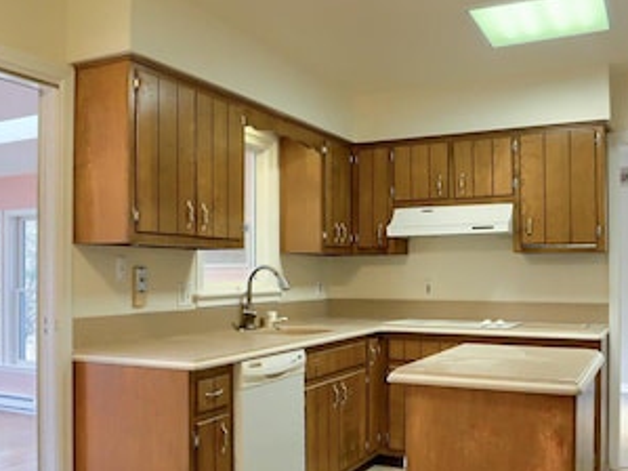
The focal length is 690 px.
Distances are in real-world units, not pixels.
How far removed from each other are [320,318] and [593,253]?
1900 mm

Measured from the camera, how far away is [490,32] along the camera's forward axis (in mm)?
3927

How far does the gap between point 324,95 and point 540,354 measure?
2542 millimetres

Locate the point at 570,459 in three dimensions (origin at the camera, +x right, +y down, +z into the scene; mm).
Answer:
(760, 672, 2093)

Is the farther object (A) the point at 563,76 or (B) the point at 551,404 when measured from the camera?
(A) the point at 563,76

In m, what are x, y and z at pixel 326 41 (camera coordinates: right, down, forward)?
(0.06, -1.07, 3.98)

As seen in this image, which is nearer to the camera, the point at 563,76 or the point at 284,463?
the point at 284,463

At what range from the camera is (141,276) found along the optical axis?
3.40 meters

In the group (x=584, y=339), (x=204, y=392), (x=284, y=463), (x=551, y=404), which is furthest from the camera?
(x=584, y=339)

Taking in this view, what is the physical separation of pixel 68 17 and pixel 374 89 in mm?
2475

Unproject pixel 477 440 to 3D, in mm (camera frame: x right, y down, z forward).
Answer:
(516, 654, 2207)

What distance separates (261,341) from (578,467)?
1.67m

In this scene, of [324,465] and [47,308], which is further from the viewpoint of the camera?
[324,465]

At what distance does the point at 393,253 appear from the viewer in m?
5.25

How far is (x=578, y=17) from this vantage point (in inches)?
148

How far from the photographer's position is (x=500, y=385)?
2.16 m

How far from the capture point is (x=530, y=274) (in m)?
4.95

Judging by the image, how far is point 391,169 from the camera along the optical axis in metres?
5.13

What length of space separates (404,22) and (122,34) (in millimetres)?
1480

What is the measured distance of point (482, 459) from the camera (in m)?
2.20

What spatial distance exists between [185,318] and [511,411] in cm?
206

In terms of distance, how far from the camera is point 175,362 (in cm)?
268

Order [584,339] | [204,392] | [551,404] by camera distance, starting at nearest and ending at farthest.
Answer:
1. [551,404]
2. [204,392]
3. [584,339]
